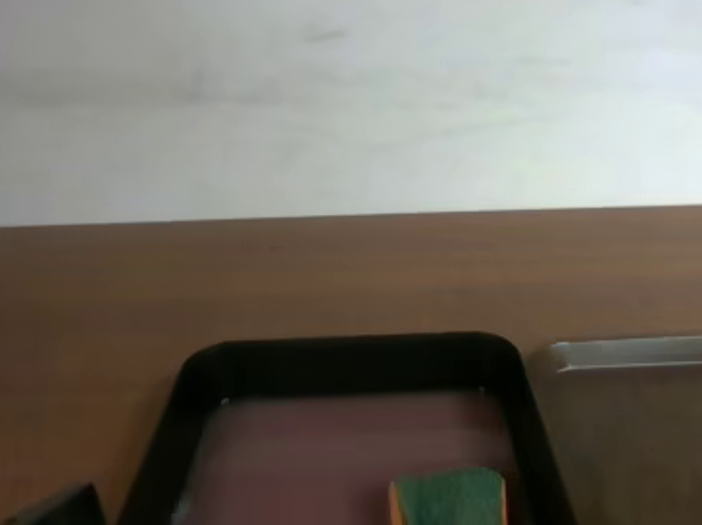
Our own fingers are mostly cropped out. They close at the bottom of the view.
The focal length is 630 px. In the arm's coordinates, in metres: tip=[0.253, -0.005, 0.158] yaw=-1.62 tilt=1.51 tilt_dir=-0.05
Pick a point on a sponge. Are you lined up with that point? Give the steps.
Sponge: at (449, 504)
Going straight down, the gripper lands: below the picture
Error right in the picture: about 0.013 m
Error up in the picture: about 0.128 m
Picture right, in the arm's axes = (cos(yaw), sin(yaw)) = (cos(-1.62), sin(-1.62)) = (-0.049, -0.999)
Picture up, in the arm's axes = (-sin(yaw), cos(yaw)) = (0.999, -0.049)
Move = error right * picture right + error up * picture up = 0.013 * (-0.049, -0.999) + 0.128 * (0.999, -0.049) = (0.127, -0.019) m
New position = tip + move = (0.253, -0.005) + (0.127, -0.019) = (0.380, -0.024) m
Distance to move = sqrt(0.127^2 + (-0.019)^2) = 0.128 m
Lined up (within 0.02 m)? 0.128 >= 0.02, so no
